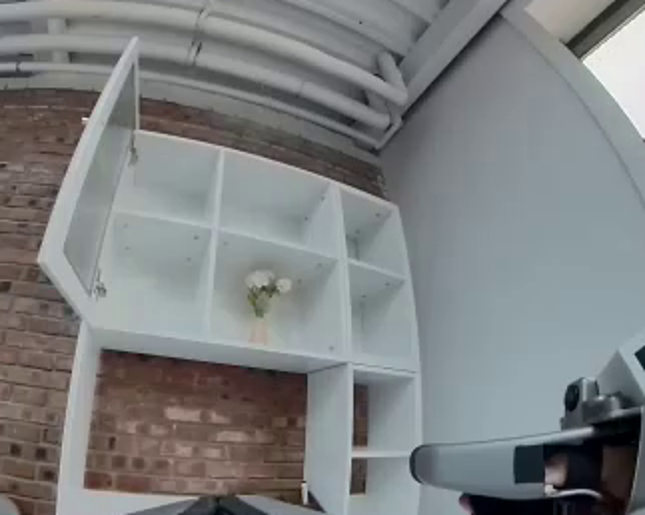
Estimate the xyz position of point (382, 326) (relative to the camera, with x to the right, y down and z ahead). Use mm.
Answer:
(232, 250, 1167)

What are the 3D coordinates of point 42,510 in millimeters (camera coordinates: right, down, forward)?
(-755, 693, 395)

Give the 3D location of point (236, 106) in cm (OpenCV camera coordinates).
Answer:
(-40.7, -83.1, 160.4)

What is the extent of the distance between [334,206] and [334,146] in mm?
947

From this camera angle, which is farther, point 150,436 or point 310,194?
point 310,194

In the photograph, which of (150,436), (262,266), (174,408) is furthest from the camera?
(262,266)

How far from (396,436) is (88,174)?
3.667ft

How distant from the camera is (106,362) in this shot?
722mm

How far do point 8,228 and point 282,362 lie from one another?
1098 mm

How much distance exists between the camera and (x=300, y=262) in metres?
1.000

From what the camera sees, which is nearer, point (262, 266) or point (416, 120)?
point (262, 266)

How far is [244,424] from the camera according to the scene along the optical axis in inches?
34.44

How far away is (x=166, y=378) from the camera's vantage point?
804mm

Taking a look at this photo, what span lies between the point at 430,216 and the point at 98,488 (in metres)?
1.735

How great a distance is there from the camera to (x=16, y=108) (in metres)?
0.978

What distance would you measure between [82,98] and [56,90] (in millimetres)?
167

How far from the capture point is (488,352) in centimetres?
108.5

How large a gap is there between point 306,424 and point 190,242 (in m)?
0.753

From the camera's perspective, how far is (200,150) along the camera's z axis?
95.1 cm

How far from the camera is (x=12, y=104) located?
38.46 inches

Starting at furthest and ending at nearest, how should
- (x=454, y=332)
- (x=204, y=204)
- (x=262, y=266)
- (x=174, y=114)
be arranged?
(x=174, y=114) → (x=454, y=332) → (x=204, y=204) → (x=262, y=266)

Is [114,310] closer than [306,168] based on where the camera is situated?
Yes

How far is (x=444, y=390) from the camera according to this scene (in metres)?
1.169
